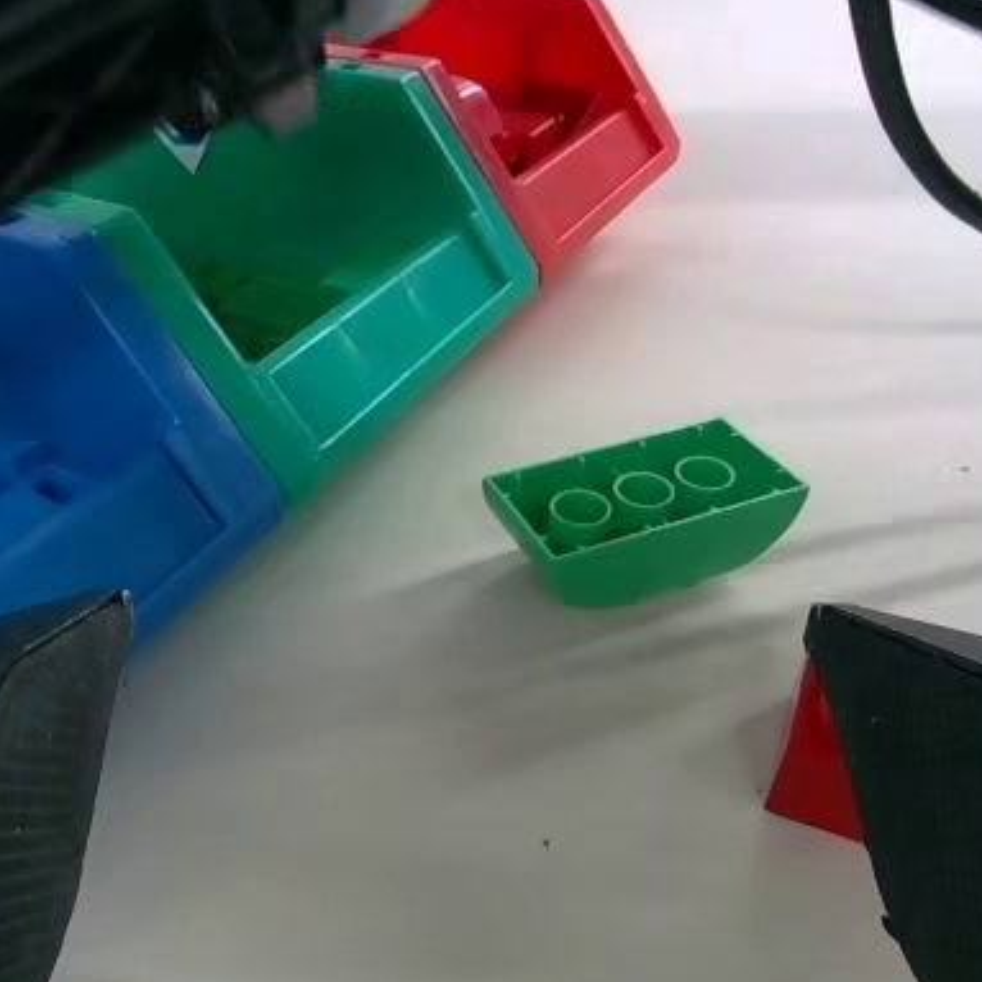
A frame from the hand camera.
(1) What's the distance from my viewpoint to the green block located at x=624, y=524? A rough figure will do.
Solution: approx. 20 cm
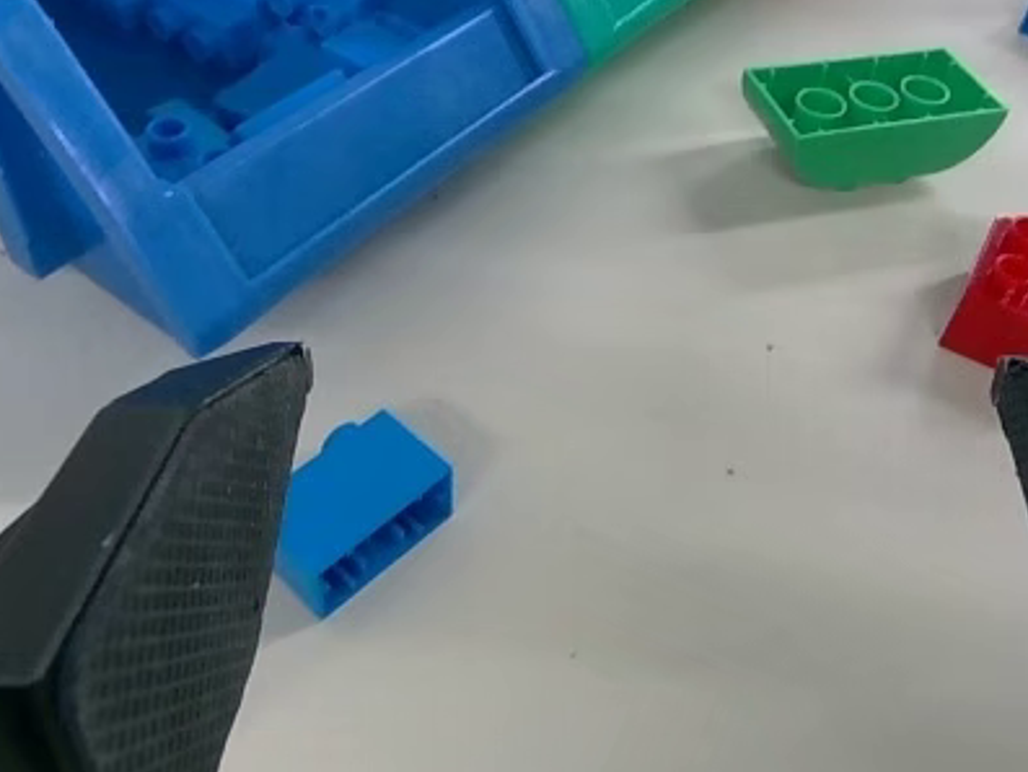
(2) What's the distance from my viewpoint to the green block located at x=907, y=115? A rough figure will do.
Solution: approx. 26 cm
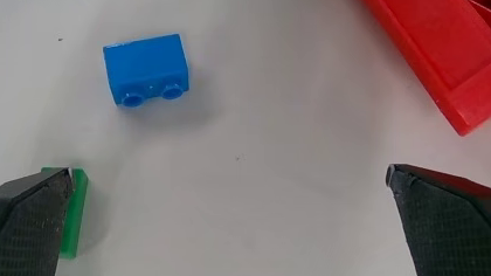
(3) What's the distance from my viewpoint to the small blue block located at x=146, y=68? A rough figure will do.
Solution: approx. 18 cm
